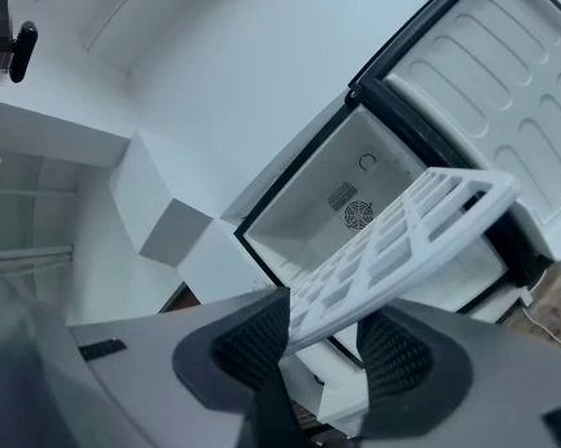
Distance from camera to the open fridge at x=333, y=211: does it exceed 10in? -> Yep
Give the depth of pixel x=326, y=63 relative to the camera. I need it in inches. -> Somewhere near 27.4in.
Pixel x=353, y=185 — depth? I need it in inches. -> I'd estimate 19.9in.
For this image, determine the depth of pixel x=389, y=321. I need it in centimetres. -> It's 7.5cm away.
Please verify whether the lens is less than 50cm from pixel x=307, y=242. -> Nope
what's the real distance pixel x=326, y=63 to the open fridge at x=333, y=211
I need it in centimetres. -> That's roughly 70.4cm.
